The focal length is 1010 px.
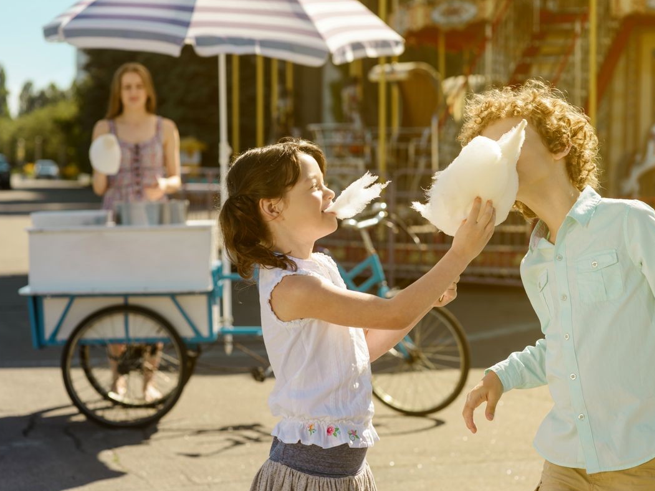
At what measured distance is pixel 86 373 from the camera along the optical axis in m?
6.06

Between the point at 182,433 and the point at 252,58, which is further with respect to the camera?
the point at 252,58

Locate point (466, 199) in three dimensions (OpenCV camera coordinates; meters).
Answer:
(0.32, -0.11, 2.29)

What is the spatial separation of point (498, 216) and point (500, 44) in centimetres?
1285

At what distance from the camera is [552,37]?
15.3m

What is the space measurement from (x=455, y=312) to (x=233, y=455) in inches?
209

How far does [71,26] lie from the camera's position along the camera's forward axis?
676cm

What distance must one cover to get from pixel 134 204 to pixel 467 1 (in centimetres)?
938

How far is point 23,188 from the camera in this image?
59912mm

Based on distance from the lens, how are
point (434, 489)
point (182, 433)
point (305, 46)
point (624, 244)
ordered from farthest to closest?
point (305, 46), point (182, 433), point (434, 489), point (624, 244)

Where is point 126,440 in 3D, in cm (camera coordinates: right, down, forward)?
(-113, 110, 569)

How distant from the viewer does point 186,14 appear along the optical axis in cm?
697

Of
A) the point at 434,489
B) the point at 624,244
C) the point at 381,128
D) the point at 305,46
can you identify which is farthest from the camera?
the point at 381,128

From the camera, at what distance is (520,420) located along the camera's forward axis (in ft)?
19.6

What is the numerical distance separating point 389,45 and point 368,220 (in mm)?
2542

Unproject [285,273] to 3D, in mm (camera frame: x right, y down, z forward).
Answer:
(-108, 72, 2610)

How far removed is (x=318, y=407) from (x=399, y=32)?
42.3ft

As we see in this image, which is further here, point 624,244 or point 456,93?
point 456,93

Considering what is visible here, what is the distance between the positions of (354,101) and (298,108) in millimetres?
9587

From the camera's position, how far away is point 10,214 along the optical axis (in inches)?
1167

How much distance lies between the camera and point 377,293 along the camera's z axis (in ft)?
22.7

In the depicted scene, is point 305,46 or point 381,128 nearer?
point 305,46

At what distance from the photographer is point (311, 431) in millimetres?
2548
